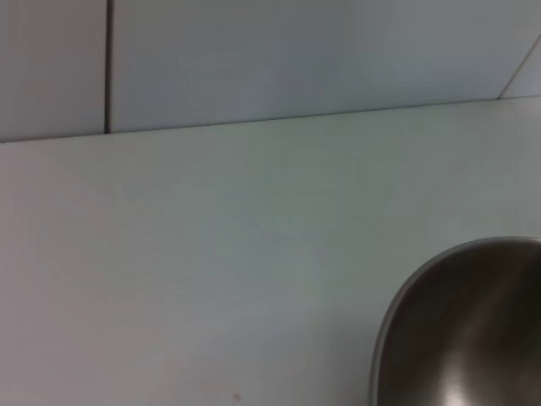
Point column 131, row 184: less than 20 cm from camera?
No
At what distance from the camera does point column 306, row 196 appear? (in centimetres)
Depth: 36.9 cm.
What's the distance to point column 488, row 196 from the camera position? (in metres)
That's 0.419 m.
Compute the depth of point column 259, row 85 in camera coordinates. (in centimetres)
Its depth is about 39.0 cm.
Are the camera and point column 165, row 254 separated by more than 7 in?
Yes
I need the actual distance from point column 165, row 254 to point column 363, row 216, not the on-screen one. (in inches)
Around 5.7 in, point to point.
